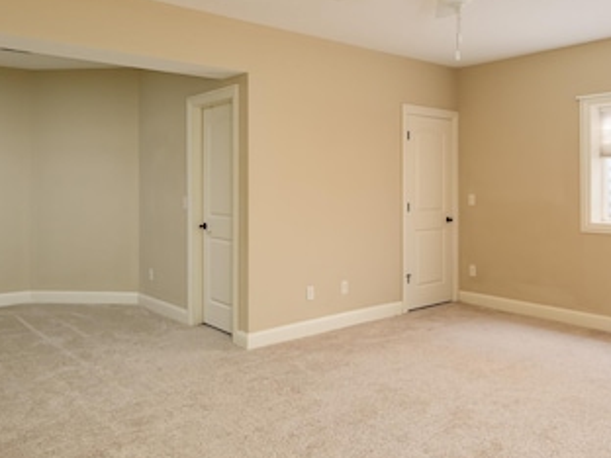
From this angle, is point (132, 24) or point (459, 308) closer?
point (132, 24)

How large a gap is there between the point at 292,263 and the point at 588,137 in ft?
9.90

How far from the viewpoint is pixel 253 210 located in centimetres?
477

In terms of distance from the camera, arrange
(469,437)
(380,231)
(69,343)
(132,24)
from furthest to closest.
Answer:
(380,231)
(69,343)
(132,24)
(469,437)

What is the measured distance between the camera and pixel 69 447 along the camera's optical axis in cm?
292

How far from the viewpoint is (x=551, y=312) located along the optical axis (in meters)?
5.60

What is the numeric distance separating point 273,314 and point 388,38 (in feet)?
8.79

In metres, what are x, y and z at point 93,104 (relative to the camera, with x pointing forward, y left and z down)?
(6.54, 2.39, -1.40)

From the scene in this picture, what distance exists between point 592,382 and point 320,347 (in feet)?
6.78

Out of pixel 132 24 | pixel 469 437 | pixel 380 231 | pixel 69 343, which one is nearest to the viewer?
pixel 469 437

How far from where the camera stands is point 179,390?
374 centimetres

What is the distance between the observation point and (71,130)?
21.5 feet

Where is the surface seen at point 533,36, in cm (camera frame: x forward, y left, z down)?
(504, -203, -171)

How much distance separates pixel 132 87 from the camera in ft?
21.5

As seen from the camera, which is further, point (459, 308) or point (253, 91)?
point (459, 308)

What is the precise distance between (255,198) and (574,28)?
3.05 metres

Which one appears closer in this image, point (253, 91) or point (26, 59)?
point (253, 91)

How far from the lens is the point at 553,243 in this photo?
5589 mm

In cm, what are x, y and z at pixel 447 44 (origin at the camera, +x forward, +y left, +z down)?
(532, -133, -172)

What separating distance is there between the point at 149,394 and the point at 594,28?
4559 millimetres

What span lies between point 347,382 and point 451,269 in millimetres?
3011

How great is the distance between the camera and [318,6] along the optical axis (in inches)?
168

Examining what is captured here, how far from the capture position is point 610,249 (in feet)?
16.9
